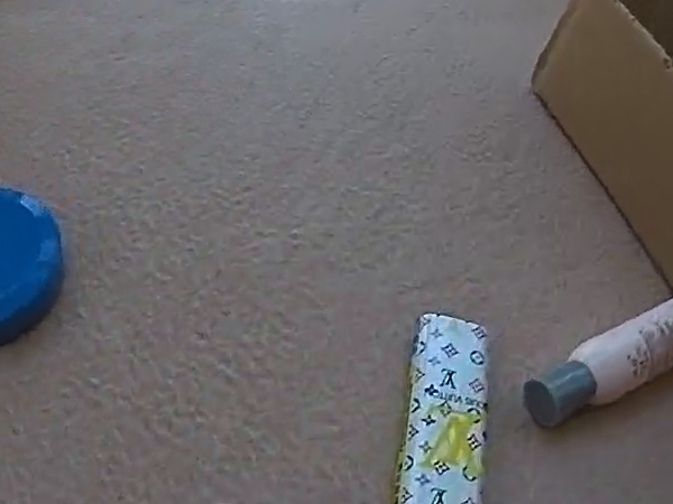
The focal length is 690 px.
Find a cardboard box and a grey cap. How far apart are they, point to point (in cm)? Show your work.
Cardboard box: at (634, 43), depth ≈ 22.5 cm
Grey cap: at (560, 391), depth ≈ 19.2 cm
Gap in the image plane ≈ 12.8 cm
Depth gap = 22.5 − 19.2 = 3.3 cm
Distance = √(gap in the image plane² + depth gap²) = √(12.8² + 3.3²) = 13.2 cm
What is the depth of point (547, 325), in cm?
22.2
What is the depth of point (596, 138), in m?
0.260
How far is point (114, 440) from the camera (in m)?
0.163
